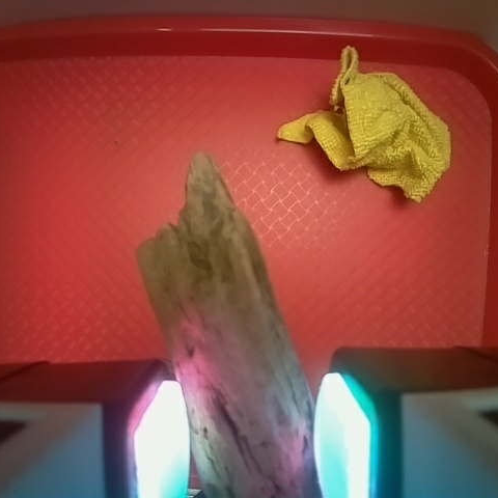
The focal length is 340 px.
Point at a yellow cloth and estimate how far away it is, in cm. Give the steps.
Pixel: (380, 129)
Endpoints: (329, 101), (442, 172)
Size in the image = √((442 − 329)² + (172 − 101)²) = 133 px
Actual size ≈ 7.4 cm
Depth = focal length × actual size ÷ size in the image = 340 × 7.4 ÷ 133 = 18.9 cm
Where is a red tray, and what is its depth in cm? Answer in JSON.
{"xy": [65, 127], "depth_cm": 22.2}
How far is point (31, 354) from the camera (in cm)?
22.6
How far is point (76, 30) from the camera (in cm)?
20.8
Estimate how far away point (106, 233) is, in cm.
22.3
